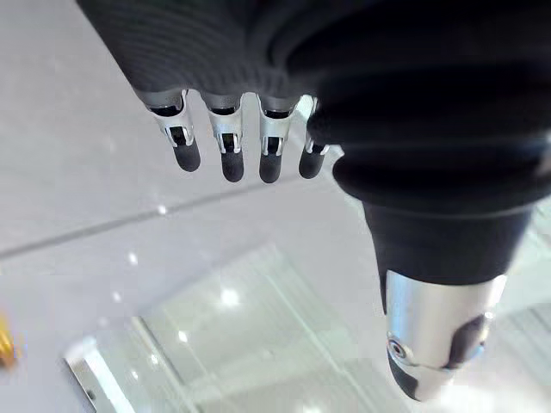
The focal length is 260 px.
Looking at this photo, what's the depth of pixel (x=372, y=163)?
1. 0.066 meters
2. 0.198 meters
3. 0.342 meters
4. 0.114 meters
1. 0.066 meters
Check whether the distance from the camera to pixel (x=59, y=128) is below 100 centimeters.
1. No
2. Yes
2. Yes
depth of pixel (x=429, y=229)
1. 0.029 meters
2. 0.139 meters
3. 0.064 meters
3. 0.064 meters
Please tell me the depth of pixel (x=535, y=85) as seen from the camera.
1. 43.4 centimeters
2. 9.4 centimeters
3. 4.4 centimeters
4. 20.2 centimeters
3. 4.4 centimeters
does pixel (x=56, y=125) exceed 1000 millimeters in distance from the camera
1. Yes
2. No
2. No
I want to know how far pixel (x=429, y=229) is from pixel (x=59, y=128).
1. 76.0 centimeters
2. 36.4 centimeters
1. 76.0 centimeters
